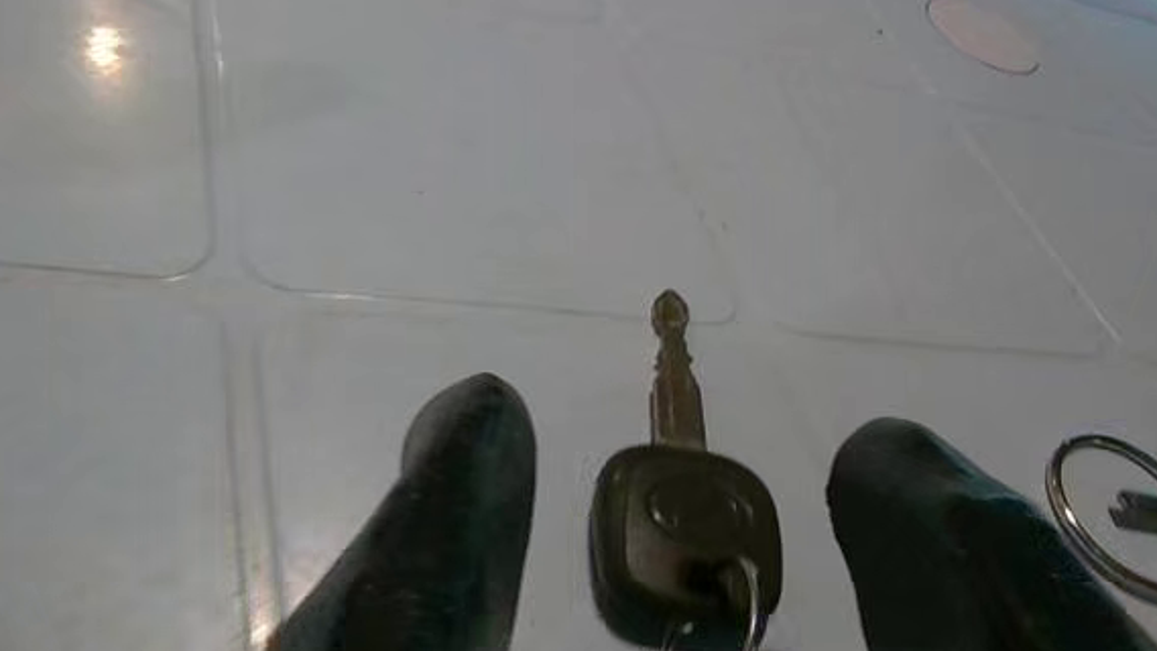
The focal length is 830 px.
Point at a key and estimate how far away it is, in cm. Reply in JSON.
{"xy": [680, 511], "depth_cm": 13.0}
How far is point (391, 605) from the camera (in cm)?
6.2
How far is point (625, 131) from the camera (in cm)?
20.2
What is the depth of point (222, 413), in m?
0.130
